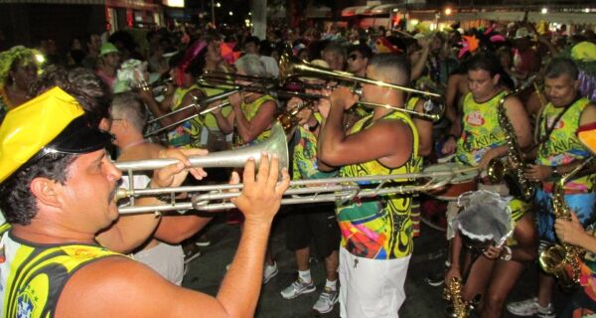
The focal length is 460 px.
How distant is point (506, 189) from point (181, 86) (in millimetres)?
3954

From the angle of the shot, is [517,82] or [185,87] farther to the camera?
[517,82]

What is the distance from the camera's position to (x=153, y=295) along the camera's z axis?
4.53 feet

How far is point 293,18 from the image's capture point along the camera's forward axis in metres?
38.1

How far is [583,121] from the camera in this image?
3854mm

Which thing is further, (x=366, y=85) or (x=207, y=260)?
(x=207, y=260)

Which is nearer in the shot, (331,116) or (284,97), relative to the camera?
(331,116)

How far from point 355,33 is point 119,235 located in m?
20.4

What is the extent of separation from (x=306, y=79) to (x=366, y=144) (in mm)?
1409

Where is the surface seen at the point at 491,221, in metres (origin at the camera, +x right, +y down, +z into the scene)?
(1.20, 0.38, 2.83)

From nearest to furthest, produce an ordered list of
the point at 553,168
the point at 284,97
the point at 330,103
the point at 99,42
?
the point at 330,103 → the point at 553,168 → the point at 284,97 → the point at 99,42

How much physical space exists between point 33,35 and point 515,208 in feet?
44.8

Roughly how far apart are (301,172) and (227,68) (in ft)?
8.80

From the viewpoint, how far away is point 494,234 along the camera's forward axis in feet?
9.21

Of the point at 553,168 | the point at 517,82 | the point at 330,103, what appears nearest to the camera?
the point at 330,103

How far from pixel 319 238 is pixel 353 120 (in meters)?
1.17

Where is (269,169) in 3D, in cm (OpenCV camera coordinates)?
(-10, 4, 164)

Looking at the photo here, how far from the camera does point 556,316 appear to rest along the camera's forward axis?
13.8 feet

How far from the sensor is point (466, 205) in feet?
9.71

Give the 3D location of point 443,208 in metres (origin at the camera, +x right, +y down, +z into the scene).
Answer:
(1.84, 0.62, 5.79)

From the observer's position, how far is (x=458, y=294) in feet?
11.4

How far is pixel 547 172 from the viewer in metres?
3.88

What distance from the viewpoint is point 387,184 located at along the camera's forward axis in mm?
3273
